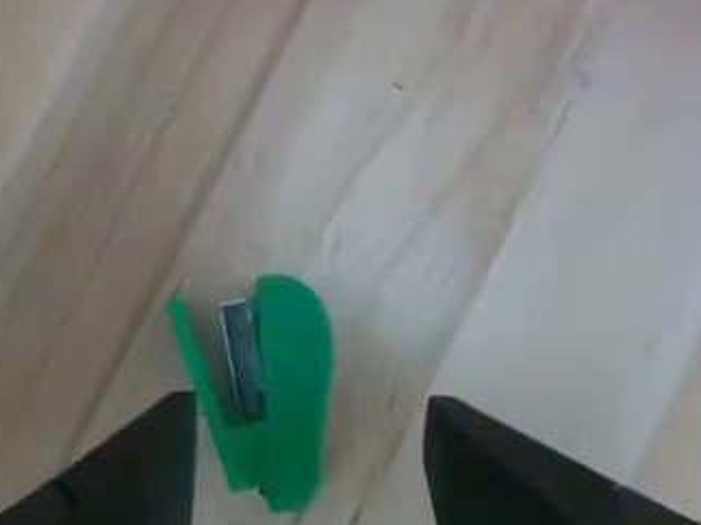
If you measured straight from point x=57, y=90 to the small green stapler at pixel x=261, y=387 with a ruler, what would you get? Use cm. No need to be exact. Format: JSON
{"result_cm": 7}
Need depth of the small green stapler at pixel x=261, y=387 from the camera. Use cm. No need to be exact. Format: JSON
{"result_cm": 12}
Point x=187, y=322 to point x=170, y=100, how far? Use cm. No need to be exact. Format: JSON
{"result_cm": 4}
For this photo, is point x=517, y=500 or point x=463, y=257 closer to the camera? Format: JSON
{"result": "point x=517, y=500"}
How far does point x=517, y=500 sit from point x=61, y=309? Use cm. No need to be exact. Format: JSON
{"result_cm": 9}
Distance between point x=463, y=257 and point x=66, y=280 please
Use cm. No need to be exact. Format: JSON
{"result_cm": 7}
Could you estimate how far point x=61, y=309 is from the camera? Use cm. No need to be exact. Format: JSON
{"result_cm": 12}
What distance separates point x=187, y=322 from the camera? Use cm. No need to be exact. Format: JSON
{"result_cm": 12}
